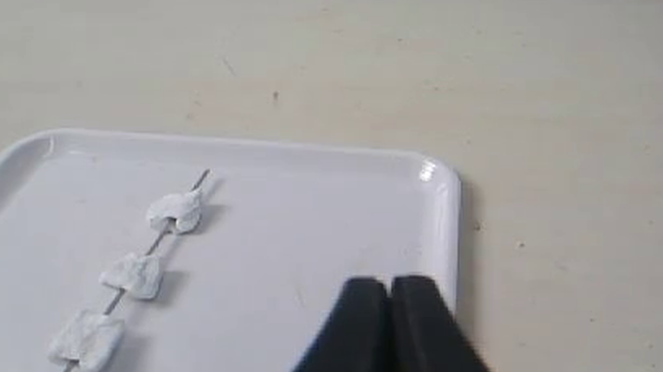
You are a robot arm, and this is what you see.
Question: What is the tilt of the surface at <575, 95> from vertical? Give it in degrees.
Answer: 90°

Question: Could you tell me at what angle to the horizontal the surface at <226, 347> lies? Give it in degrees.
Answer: 1°

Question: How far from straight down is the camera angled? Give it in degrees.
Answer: 54°

